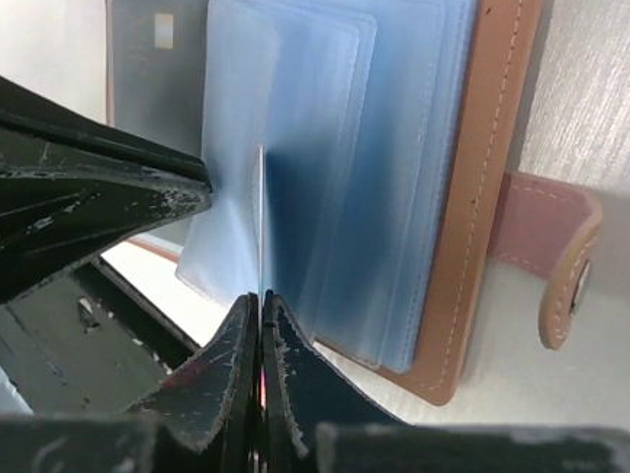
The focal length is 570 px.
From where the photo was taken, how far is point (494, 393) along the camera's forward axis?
14.4 cm

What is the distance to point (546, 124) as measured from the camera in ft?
0.405

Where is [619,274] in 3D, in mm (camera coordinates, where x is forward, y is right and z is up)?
(121, 62, -8)

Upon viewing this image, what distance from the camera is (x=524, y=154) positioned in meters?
0.127

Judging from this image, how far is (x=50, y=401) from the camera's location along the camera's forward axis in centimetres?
32.1

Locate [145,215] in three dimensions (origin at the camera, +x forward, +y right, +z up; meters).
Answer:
(0.177, -0.054, 0.007)

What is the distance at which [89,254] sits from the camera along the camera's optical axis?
0.177m

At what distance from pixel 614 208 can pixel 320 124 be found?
0.238 feet

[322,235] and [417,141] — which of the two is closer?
[417,141]

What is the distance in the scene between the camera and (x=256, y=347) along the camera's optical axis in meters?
0.105

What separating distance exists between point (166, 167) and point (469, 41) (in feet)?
0.311

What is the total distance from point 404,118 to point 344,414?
0.267ft

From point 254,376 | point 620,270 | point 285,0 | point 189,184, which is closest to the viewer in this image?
point 254,376

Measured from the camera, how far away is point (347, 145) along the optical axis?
0.148m

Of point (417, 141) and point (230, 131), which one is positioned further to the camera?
point (230, 131)

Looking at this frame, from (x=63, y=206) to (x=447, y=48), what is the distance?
11.3 cm

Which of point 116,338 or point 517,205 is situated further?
point 116,338

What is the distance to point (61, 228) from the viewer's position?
0.556 feet

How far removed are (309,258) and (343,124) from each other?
40 mm

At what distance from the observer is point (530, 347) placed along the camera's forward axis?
136 millimetres

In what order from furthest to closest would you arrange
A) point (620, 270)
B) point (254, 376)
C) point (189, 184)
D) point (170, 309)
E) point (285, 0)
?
point (170, 309) > point (189, 184) > point (285, 0) > point (620, 270) > point (254, 376)

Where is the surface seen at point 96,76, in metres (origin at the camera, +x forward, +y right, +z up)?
(0.232, -0.092, 0.068)

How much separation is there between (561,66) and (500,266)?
46 millimetres
